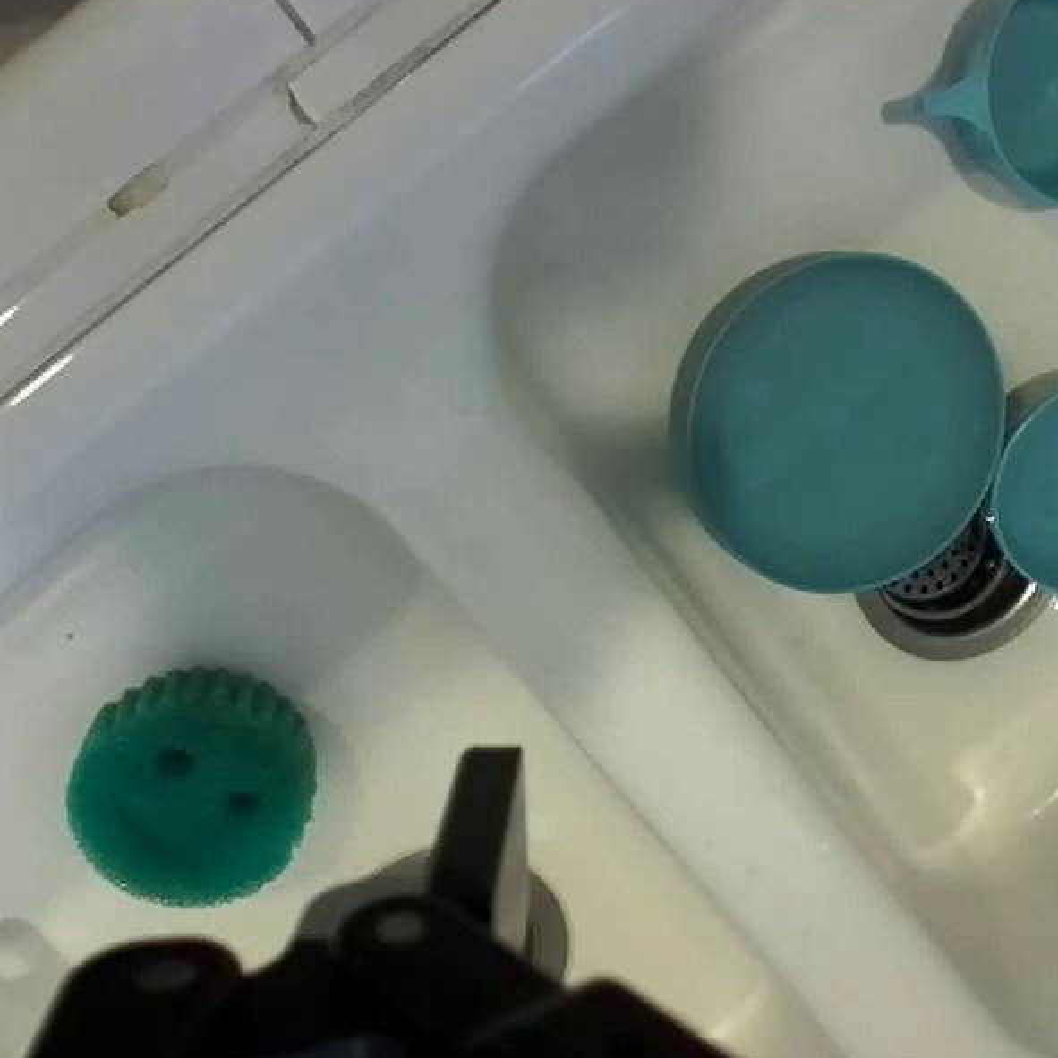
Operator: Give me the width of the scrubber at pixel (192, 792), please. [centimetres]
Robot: 9.8 centimetres
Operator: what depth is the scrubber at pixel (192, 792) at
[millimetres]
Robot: 548 millimetres
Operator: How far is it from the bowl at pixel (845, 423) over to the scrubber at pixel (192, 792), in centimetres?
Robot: 32.0 centimetres
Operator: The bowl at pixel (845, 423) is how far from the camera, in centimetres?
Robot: 57.4 centimetres
